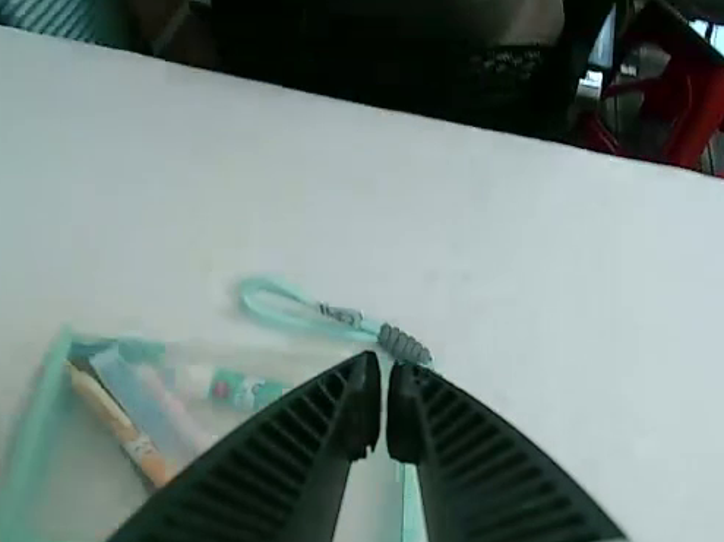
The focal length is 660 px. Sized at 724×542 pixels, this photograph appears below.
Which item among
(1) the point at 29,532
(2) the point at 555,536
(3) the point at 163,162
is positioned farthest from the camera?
(3) the point at 163,162

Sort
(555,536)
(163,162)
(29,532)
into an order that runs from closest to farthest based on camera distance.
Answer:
(555,536), (29,532), (163,162)

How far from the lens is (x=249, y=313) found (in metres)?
0.425

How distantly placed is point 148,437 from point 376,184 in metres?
0.231

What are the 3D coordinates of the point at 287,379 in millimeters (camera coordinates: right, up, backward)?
(-45, -65, -401)

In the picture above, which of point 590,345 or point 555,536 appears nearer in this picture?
point 555,536

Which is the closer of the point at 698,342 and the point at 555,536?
the point at 555,536

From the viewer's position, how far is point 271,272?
442 mm

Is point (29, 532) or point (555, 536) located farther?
point (29, 532)

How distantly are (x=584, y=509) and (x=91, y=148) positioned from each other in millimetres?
474

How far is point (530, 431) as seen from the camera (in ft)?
1.287

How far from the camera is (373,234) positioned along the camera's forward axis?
18.29 inches

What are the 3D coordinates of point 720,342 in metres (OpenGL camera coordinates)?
(0.245, -0.049, -0.437)

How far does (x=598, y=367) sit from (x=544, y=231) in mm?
111

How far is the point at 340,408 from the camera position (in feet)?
0.384

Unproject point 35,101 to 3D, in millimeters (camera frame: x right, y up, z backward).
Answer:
(-240, 126, -509)

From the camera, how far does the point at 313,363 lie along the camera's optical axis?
40.7cm

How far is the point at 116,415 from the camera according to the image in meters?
0.384

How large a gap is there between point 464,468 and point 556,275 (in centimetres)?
38.0

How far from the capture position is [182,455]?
14.65 inches

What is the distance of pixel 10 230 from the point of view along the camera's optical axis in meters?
0.447

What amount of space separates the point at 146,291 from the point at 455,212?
218 mm

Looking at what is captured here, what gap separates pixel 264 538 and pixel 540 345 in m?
0.363
